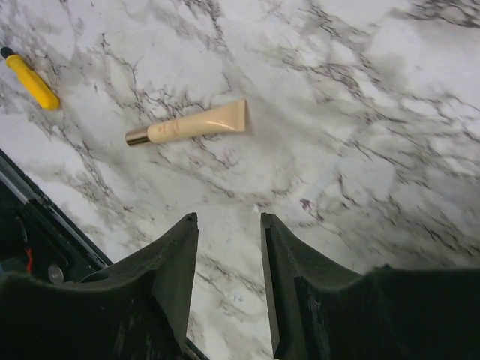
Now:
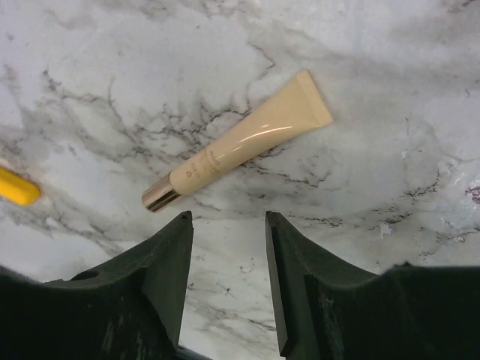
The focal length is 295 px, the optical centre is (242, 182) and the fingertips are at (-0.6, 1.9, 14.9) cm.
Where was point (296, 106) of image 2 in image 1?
[231, 115]
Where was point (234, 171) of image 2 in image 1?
[187, 141]
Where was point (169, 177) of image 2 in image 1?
[147, 128]
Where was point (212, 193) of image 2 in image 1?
[169, 150]
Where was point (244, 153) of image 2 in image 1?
[195, 131]
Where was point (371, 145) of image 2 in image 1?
[263, 155]
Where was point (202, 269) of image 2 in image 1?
[143, 199]
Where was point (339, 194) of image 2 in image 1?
[238, 178]
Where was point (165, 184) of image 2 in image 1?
[143, 131]
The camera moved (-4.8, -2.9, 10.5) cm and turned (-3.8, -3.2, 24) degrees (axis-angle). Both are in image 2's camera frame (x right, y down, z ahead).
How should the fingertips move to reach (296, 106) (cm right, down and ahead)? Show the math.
Match in image 1: (231, 115)
Lens distortion: small
Corrected for the turn = (231, 115) rotated by (3.8, 3.2, -24) degrees = (216, 102)
Shift in x = 216 - 296 = -80 px
Pixels from centre = 216 - 242 = -26 px
Depth = (focal length × move right - pixels from centre × move ahead) / shift = (295 × (-4.8) - (-26) × 10.5) / (-80) = (-1416 - (-273)) / (-80) = -1143 / (-80) = 14.3 cm
Right of the camera = (x - centre x) × depth / focal length = (296 - 242) × 14.3 / 295 = 2.6 cm
Down from the camera = (y - centre y) × depth / focal length = (106 - 182) × 14.3 / 295 = -3.7 cm
Offset = (right, down, depth) - fingertips = (2.6, -3.7, 14.3) - (-0.6, 1.9, 14.9) = (3.2, -5.6, -0.6) cm
Is that point where the fingertips would close? no
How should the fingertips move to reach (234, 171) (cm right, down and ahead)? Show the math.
Match in image 1: (187, 141)
Lens distortion: small
Corrected for the turn = (187, 141) rotated by (3.8, 3.2, -24) degrees = (187, 145)
Shift in x = 187 - 234 = -47 px
Pixels from centre = 187 - 242 = -55 px
Depth = (focal length × move right - pixels from centre × move ahead) / shift = (295 × (-4.8) - (-55) × 10.5) / (-47) = (-1416 - (-577.5)) / (-47) = -838.5 / (-47) = 17.8 cm
Right of the camera = (x - centre x) × depth / focal length = (234 - 242) × 17.8 / 295 = -0.5 cm
Down from the camera = (y - centre y) × depth / focal length = (171 - 182) × 17.8 / 295 = -0.7 cm
Offset = (right, down, depth) - fingertips = (-0.5, -0.7, 17.8) - (-0.6, 1.9, 14.9) = (0.1, -2.6, 2.9) cm
Is that point where the fingertips would close? no
